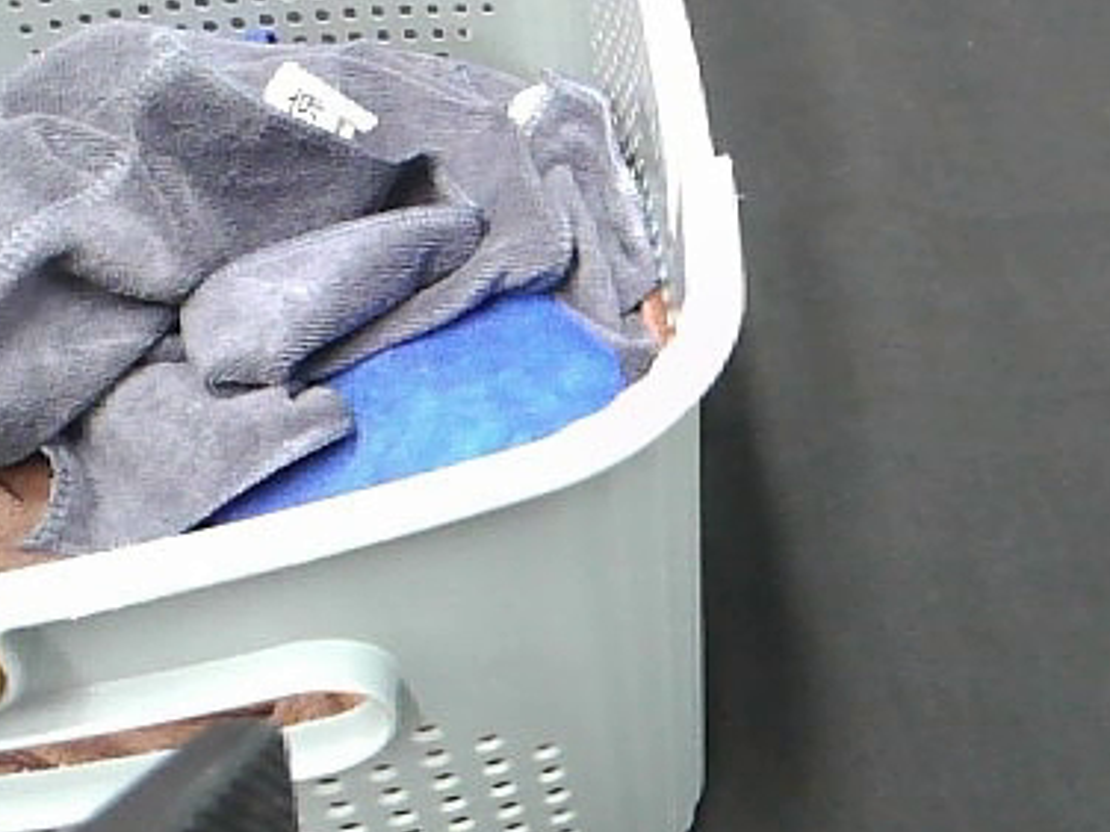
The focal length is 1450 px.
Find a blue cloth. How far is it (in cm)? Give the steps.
Position in the image: (518, 370)
Endpoints: (244, 493), (593, 334)
Apparent size = √((593 − 244)² + (493 − 334)²) = 384 px
Actual size ≈ 10.6 cm
Distance = focal length × actual size ÷ apparent size = 1450 × 10.6 ÷ 384 = 40.0 cm
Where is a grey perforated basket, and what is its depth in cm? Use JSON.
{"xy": [506, 600], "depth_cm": 24.6}
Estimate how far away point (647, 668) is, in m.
0.291
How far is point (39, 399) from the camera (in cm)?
38.5
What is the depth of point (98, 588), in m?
0.209
